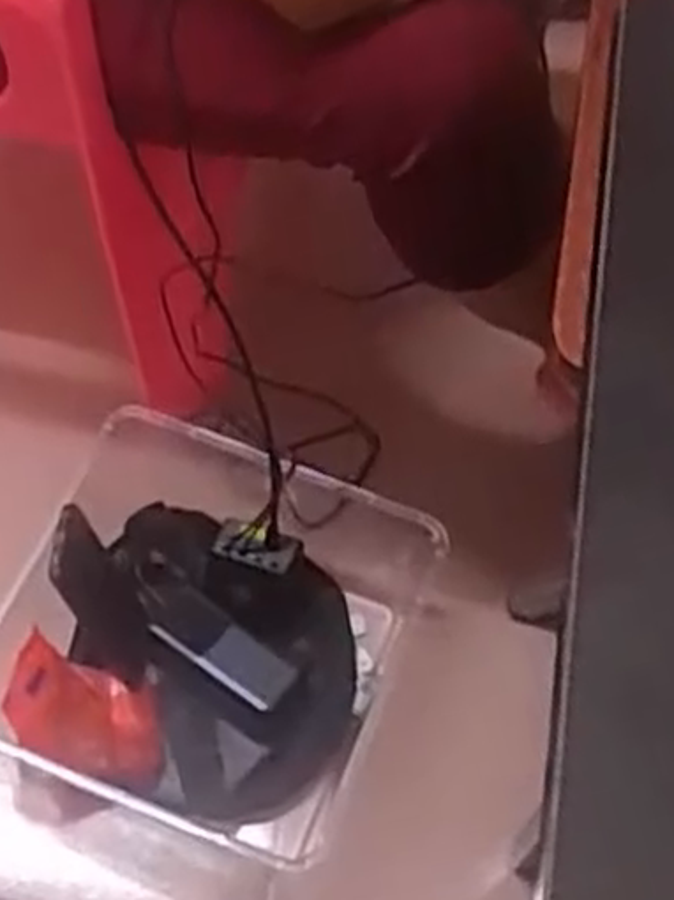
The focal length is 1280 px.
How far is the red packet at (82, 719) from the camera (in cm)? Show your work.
Edge pixels: (8, 682), (164, 761)
Actual size: about 14.1 cm
Size in pixels = sqrt((164 - 8)^2 + (761 - 682)^2) = 175 px
Distance from the camera = focal length * actual size / size in pixels = 1280 * 14.1 / 175 = 103.1 cm
